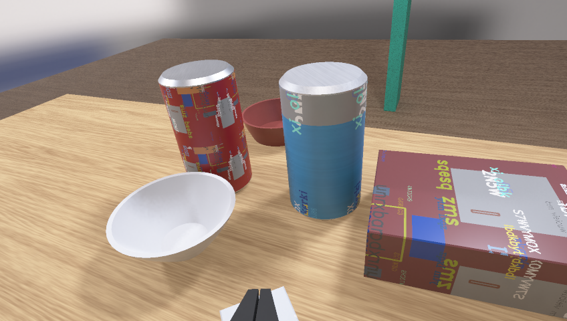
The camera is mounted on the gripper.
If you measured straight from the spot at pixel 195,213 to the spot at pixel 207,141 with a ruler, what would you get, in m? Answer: ~0.067m
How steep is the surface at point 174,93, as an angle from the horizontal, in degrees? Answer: ~90°
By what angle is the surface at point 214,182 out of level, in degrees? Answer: ~61°
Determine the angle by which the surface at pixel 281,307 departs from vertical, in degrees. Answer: ~90°
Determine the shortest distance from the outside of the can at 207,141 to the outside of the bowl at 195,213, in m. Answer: ~0.005m
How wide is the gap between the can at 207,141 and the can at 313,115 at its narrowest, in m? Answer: ~0.048m
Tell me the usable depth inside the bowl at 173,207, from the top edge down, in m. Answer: ~0.036m
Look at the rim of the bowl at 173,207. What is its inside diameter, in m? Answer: ~0.091m
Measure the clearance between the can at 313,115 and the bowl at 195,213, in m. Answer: ~0.049m
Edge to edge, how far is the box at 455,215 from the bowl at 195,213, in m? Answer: ~0.099m
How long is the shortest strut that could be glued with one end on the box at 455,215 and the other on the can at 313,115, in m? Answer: ~0.012m
